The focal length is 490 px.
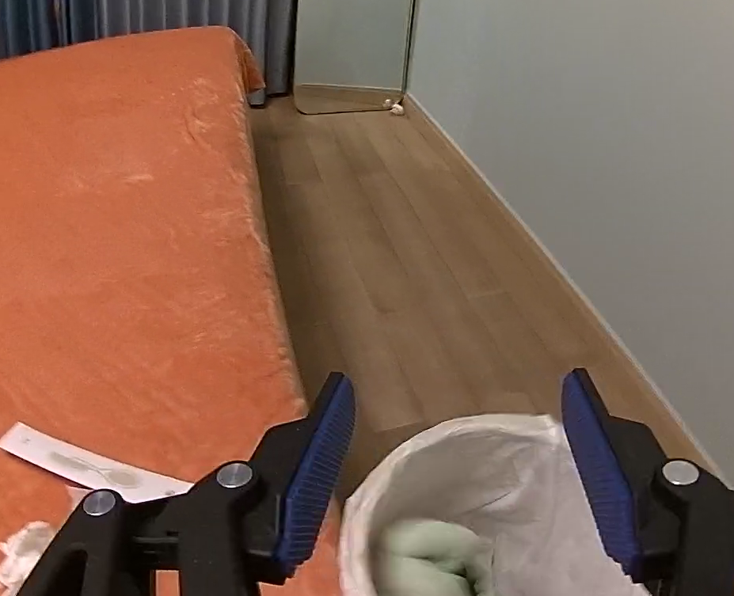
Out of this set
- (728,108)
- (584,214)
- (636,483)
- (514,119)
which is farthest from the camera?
(514,119)

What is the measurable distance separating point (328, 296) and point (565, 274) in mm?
633

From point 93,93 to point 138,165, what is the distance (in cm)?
38.0

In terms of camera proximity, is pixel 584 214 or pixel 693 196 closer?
pixel 693 196

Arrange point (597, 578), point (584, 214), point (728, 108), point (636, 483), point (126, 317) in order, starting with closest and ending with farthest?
point (636, 483) → point (597, 578) → point (126, 317) → point (728, 108) → point (584, 214)

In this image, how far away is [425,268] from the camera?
4.346ft

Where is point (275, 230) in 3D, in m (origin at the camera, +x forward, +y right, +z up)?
(1.380, -0.264, 0.188)

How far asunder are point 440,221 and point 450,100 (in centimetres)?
52.0

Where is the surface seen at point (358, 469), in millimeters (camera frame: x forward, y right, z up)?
(905, -26, -331)

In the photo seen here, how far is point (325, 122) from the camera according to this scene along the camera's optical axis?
189.1 cm

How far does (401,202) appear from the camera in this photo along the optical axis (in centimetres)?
153.4

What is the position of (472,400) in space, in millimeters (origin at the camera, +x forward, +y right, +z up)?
(1039, 225, -227)

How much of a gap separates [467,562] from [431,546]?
1.50 inches

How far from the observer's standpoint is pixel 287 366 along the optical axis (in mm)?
496

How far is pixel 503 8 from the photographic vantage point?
123.9cm

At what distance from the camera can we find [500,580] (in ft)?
1.494

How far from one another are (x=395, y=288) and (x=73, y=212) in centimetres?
83.0

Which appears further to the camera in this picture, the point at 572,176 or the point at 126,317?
the point at 572,176

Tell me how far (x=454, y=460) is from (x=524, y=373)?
2.410ft

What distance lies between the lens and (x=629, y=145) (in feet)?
3.041

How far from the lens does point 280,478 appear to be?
9.2 centimetres

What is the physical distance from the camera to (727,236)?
0.731 meters

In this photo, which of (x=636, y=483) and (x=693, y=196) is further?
(x=693, y=196)
